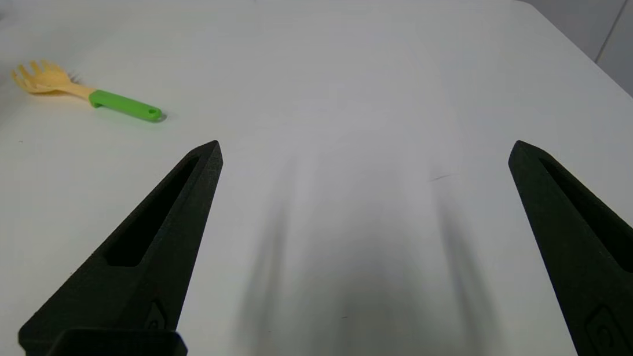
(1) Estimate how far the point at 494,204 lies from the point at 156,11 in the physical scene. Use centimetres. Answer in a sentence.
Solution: I get 53.7 centimeters.
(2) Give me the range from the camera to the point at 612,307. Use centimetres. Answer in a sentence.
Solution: That's 7.7 centimeters.
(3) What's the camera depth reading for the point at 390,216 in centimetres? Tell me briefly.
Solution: Looks like 25.1 centimeters.
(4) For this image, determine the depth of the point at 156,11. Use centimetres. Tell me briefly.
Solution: Somewhere near 55.2 centimeters.
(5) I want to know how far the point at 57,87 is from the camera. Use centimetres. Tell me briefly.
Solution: Approximately 37.3 centimeters.
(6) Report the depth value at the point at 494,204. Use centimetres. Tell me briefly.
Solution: Close to 25.0 centimeters.
